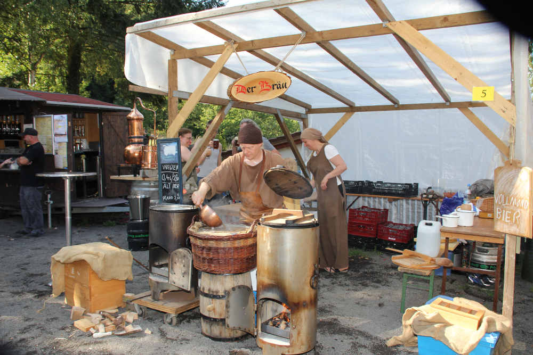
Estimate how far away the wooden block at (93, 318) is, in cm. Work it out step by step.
Endpoints: (83, 318), (102, 318)
True size ≈ 17.9 cm
Apparent size = 102 - 83 = 19 px
Focal length ≈ 390 px
Depth = focal length × true size / apparent size = 390 × 17.9 / 19 = 367.4 cm
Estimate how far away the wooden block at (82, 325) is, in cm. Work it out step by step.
Endpoints: (73, 325), (95, 325)
True size ≈ 20.2 cm
Apparent size = 95 - 73 = 22 px
Depth = focal length × true size / apparent size = 390 × 20.2 / 22 = 358.1 cm
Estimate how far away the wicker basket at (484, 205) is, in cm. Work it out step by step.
Endpoints: (475, 204), (493, 204)
True size ≈ 21.9 cm
Apparent size = 493 - 475 = 18 px
Depth = focal length × true size / apparent size = 390 × 21.9 / 18 = 474.5 cm
